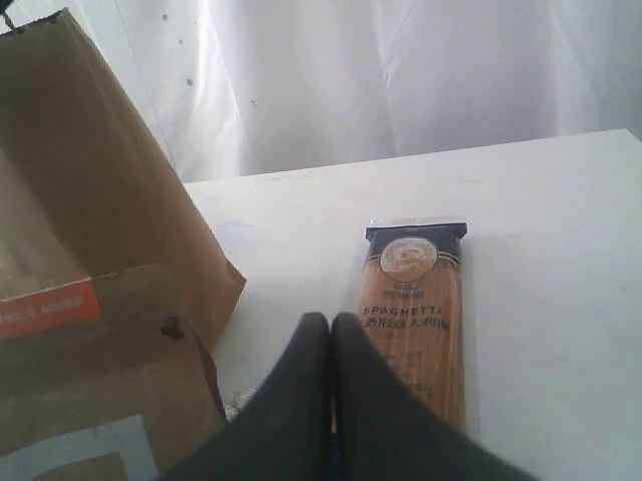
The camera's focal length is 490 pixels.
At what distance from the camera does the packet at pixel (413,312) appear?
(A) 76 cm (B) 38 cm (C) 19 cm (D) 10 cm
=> B
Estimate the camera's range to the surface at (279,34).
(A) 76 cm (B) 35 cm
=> A
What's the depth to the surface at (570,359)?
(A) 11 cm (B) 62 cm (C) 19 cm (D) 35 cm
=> D
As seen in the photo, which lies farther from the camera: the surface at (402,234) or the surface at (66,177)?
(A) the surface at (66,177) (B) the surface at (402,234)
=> B
